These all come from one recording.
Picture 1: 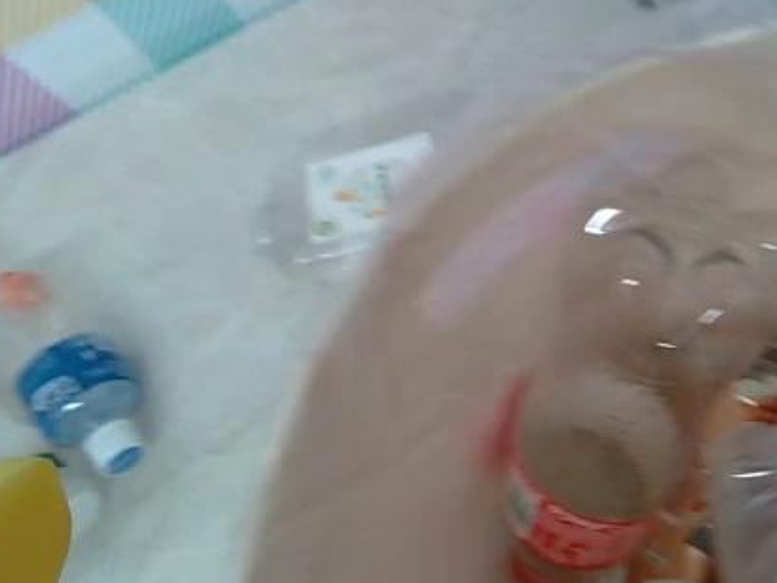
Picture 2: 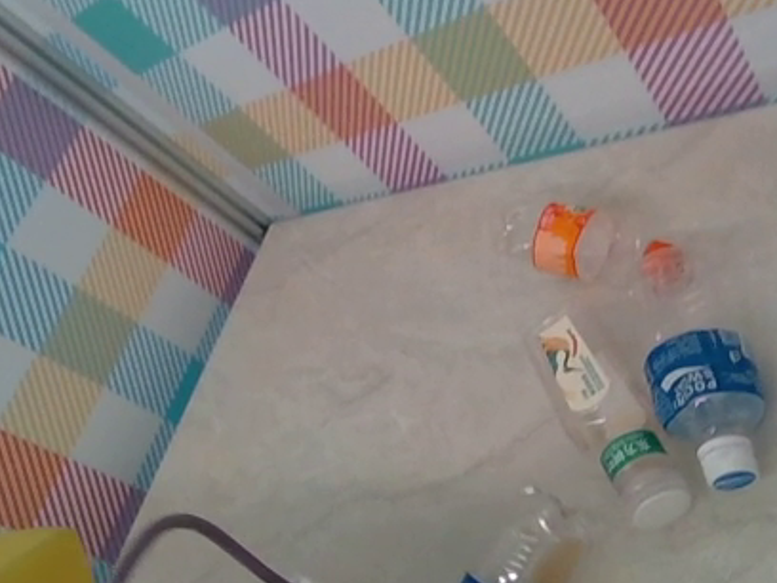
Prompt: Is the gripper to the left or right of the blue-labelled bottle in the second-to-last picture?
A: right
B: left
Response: A

